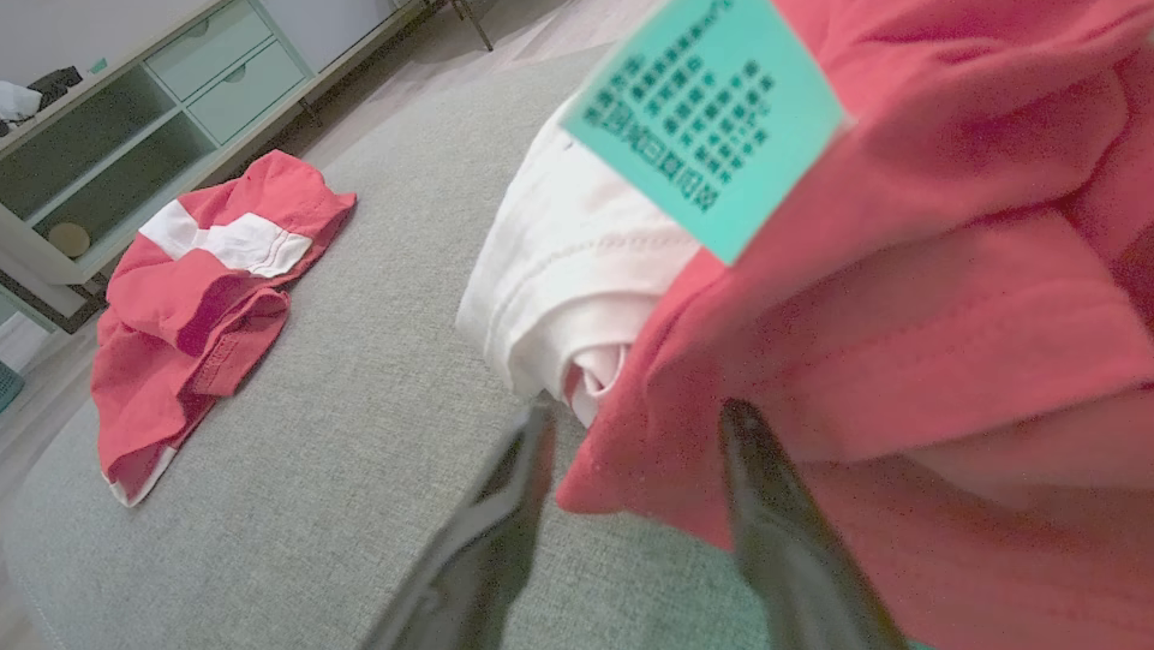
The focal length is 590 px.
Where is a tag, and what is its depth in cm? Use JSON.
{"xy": [706, 133], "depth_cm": 7.2}
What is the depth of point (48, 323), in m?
1.824
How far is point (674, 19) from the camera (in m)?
0.063
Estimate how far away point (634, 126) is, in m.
0.068
